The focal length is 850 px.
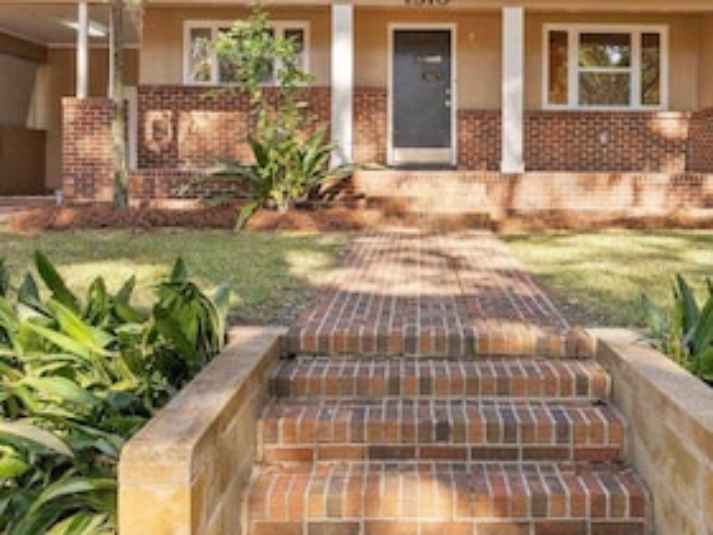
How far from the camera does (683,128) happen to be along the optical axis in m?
11.8

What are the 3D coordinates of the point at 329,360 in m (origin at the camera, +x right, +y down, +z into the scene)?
(-0.11, 0.40, 3.83)

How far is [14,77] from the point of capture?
15.6m

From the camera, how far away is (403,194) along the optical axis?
10.2 m

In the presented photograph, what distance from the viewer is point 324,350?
3.95 meters

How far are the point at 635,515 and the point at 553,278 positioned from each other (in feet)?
9.06

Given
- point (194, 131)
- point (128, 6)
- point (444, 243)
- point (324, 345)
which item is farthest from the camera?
point (194, 131)

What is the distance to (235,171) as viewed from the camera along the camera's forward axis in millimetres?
9410

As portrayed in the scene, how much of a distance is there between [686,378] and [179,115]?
987 cm

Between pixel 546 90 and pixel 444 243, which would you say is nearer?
pixel 444 243

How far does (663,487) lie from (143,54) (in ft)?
36.1

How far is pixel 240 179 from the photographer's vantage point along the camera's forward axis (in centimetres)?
982

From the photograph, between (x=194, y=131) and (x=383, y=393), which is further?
(x=194, y=131)

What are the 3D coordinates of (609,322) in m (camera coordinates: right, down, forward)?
(1.27, 0.27, 4.17)

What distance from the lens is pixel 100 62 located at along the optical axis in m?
16.2

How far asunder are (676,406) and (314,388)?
1.49m

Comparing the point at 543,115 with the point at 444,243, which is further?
the point at 543,115

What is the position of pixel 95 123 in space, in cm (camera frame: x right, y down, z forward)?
(-317, -179, 1068)

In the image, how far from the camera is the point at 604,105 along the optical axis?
1233cm

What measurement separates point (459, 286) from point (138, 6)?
6296 millimetres

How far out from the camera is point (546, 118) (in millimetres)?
12068

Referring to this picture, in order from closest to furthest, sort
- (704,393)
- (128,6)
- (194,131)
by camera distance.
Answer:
(704,393)
(128,6)
(194,131)

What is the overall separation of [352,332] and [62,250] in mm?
3681
